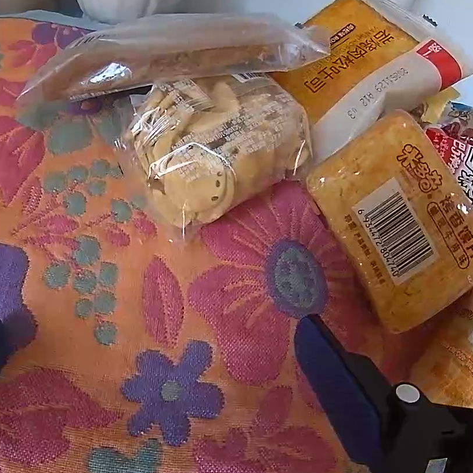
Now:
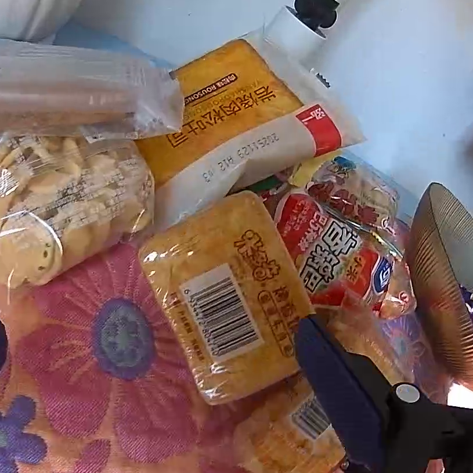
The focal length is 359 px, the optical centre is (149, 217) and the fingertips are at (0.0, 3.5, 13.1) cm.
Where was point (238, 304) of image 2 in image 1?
[411, 219]
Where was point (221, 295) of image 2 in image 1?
[393, 211]
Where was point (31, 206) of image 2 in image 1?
[195, 140]
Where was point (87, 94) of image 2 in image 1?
[237, 30]
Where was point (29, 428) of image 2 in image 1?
[205, 376]
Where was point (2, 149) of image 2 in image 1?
[156, 94]
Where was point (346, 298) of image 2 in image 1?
out of view
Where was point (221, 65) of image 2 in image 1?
[337, 19]
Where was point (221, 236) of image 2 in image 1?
[383, 153]
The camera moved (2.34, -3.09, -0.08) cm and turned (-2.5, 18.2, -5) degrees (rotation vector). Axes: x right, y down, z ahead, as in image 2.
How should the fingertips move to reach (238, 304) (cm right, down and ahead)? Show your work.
Match in image 1: (411, 219)
Lens distortion: significant, but it mostly cancels in the depth
Corrected for the turn = (411, 219) rotated by (2.5, -18.2, 5) degrees = (265, 219)
Shift in y = 219 - 304 = -85 px
Pixels from centre = 219 - 217 = 2 px
Depth = (focal length * move down - pixels from centre * move ahead) / shift = (359 * (-3.09) - 2 * (-0.08)) / (-85) = (-1109.31 - (-0.16)) / (-85) = -1109.15 / (-85) = 13.0 cm
Right of the camera ≈ 3.4 cm
Down from the camera ≈ 3.3 cm
From the fingertips = (right, down, depth) - fingertips = (3.4, 3.3, 13.0) - (0.0, 3.5, 13.1) = (3.4, -0.2, -0.1) cm
Between the fingers? maybe
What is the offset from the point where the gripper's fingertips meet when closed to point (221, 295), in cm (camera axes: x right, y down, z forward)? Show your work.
Match in image 1: (393, 211)
Lens distortion: significant, but it mostly cancels in the depth
Corrected for the turn = (393, 211) rotated by (2.5, -18.2, 5) degrees = (252, 211)
Shift in y = 211 - 295 = -84 px
Pixels from centre = 211 - 217 = -6 px
Depth = (focal length * move down - pixels from centre * move ahead) / shift = (359 * (-3.09) - (-6) * (-0.08)) / (-84) = (-1109.31 - 0.48) / (-84) = -1109.79 / (-84) = 13.2 cm
Right of the camera = (x - centre x) * depth / focal length = (221 - 149) * 13.2 / 359 = 2.6 cm
Down from the camera = (y - centre y) * depth / focal length = (295 - 217) * 13.2 / 359 = 2.9 cm
From the fingertips = (right, down, depth) - fingertips = (2.6, 2.9, 13.2) - (0.0, 3.5, 13.1) = (2.6, -0.6, 0.1) cm
Between the fingers? maybe
